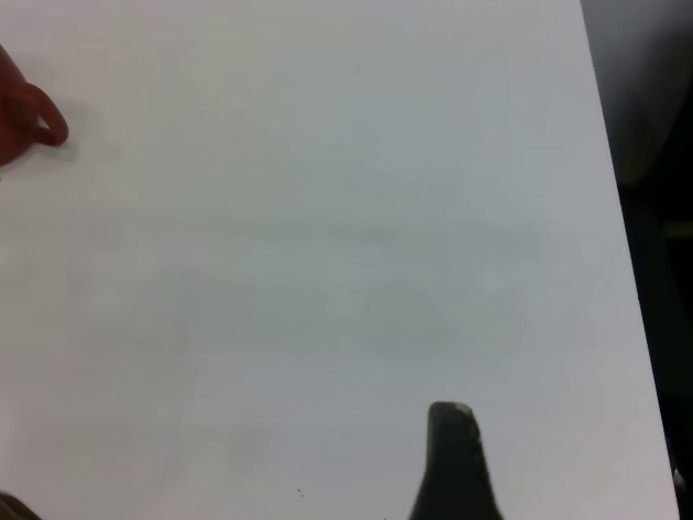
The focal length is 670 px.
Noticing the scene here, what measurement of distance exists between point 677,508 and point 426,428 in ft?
0.563

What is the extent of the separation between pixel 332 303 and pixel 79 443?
7.80 inches

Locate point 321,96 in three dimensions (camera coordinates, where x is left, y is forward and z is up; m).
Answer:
(0.023, 0.612, 0.150)

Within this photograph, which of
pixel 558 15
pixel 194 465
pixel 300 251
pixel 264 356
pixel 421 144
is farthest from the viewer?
pixel 558 15

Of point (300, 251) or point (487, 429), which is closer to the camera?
point (487, 429)

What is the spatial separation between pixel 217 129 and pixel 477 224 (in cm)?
23.9

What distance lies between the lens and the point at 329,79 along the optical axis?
2.044 feet

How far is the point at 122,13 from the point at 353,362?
41.7cm

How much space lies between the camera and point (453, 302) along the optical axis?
0.513 m

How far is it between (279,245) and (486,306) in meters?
0.168

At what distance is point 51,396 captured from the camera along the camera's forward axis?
0.460 m

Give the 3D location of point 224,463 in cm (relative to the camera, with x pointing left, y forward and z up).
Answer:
(8.1, 44.4, -13.5)

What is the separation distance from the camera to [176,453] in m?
0.446

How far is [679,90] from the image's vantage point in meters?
1.081

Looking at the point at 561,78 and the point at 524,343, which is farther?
the point at 561,78

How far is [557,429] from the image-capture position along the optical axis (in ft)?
1.535

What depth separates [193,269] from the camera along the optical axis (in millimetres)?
516

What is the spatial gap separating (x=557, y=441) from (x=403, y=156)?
0.263m

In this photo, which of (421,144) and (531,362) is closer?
(531,362)

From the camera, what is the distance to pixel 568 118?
61.4 centimetres

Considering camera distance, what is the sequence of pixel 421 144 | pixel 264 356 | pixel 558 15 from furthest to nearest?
pixel 558 15 → pixel 421 144 → pixel 264 356

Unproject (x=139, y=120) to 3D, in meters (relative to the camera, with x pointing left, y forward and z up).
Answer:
(0.180, 0.586, 0.122)

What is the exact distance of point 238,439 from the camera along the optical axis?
45.3 centimetres
